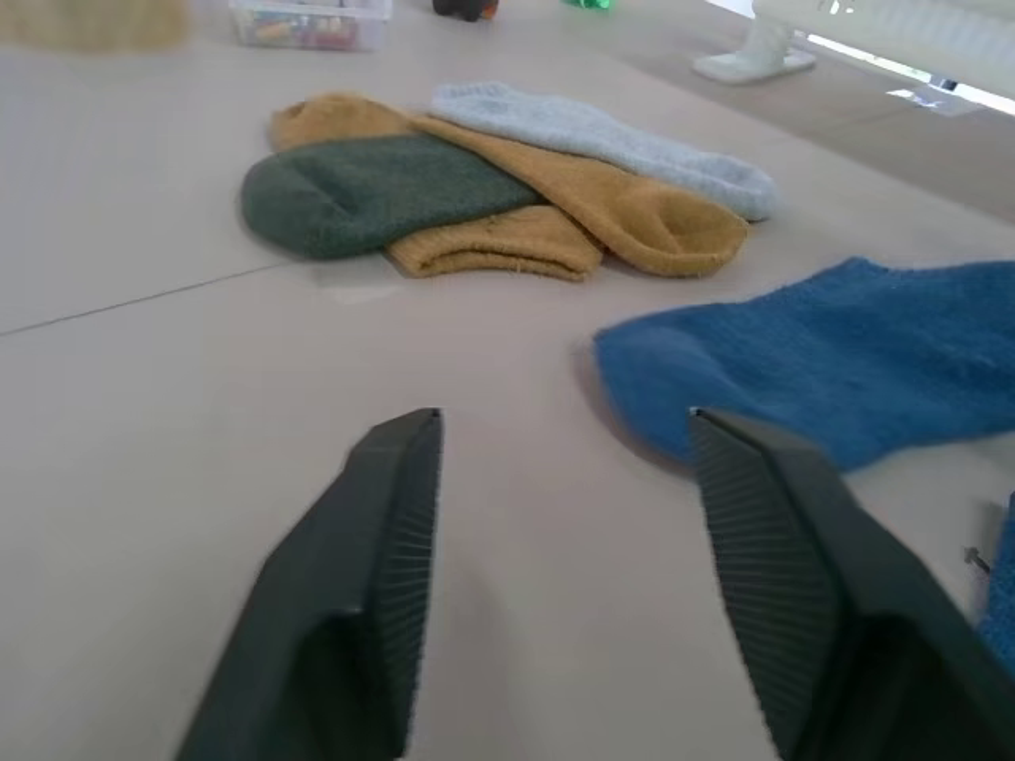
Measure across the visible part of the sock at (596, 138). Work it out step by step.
Real span ≈ 18.1 cm
Opposite edges: (439, 87), (775, 197)
Apparent span = √((775 - 439)² + (197 - 87)²) = 354 px
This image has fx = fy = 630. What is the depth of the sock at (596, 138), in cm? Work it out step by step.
Depth = focal length · real span / apparent span = 630 · 18.1 / 354 = 32.2 cm
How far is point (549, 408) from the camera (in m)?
0.19
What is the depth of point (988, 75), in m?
0.35
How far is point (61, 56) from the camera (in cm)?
34.3
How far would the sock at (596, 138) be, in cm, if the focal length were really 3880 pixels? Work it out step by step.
Depth = focal length · real span / apparent span = 3880 · 18.1 / 354 = 198.4 cm
